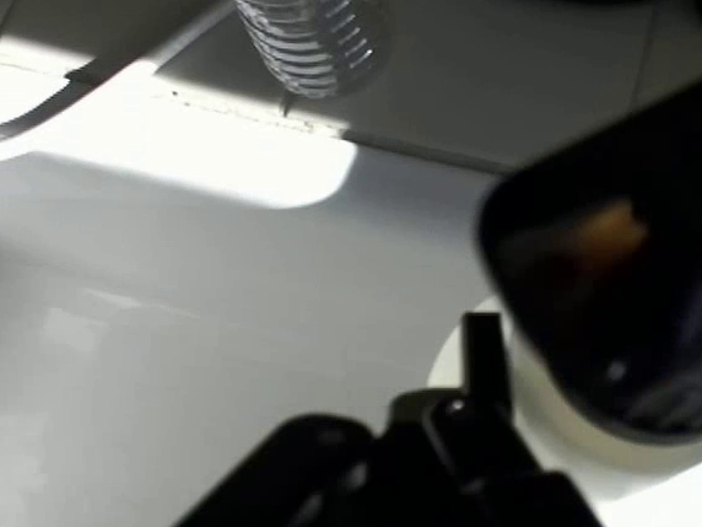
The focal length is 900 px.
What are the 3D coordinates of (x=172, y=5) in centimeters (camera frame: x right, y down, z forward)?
(-8.6, -12.6, 45.6)

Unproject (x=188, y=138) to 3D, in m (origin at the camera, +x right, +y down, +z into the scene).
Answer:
(-0.074, -0.058, 0.429)

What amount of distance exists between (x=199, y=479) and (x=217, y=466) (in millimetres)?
15

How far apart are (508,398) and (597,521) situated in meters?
0.041

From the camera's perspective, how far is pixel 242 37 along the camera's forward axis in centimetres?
43.9

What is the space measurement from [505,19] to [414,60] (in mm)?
47

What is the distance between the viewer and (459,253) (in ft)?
1.289

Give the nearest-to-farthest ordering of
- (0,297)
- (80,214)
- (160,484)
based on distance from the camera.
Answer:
(80,214)
(160,484)
(0,297)

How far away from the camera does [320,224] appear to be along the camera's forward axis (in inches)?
16.14

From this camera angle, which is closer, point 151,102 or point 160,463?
point 151,102

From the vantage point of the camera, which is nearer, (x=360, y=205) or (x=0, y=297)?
(x=360, y=205)

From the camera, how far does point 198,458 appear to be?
0.628 metres

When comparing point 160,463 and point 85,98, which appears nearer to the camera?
point 85,98

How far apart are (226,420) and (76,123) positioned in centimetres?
26.1

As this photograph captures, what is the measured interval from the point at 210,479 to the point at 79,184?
0.795 feet

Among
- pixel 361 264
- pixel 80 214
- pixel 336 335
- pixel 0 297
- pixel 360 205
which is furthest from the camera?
pixel 0 297

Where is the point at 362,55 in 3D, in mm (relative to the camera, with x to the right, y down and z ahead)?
(6, -91, 399)

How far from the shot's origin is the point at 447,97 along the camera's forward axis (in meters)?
0.410

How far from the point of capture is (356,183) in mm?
405

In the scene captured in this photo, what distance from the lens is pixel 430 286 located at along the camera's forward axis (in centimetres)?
43.1

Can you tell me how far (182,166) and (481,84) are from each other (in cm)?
14.3

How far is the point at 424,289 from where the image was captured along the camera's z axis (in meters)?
0.437

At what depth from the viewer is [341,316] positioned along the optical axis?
0.526 metres
